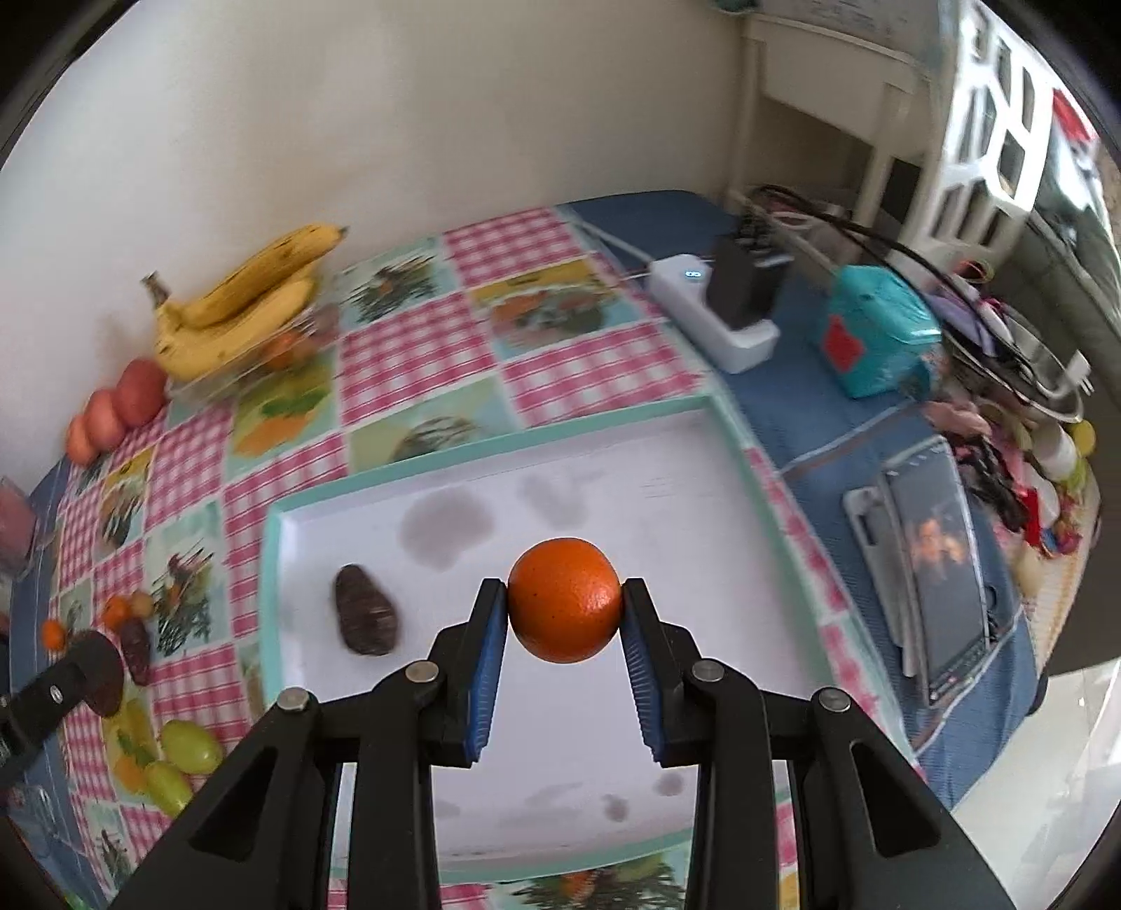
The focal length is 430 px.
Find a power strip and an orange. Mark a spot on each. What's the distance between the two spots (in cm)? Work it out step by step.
Power strip: at (679, 279), depth ≈ 31.2 cm
Orange: at (566, 595), depth ≈ 10.5 cm
Difference in the image plane ≈ 21.5 cm
Depth difference = 31.2 - 10.5 = 20.7 cm
Distance = √(difference in the image plane² + depth difference²) = √(21.5² + 20.7²) = 29.8 cm
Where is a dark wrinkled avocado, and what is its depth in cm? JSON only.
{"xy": [368, 617], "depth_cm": 19.5}
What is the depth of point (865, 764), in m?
0.048
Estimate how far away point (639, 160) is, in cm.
41.3
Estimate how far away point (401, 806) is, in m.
0.045
